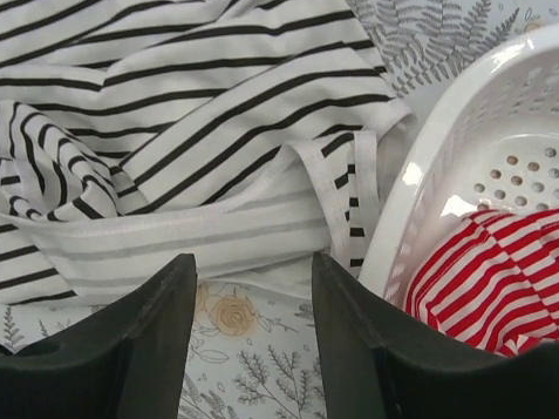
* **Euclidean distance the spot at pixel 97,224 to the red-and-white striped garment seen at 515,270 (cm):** 22.6
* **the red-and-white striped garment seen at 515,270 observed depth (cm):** 24.1
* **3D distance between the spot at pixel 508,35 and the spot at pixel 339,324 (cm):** 25.8
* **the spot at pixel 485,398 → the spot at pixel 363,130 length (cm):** 20.9
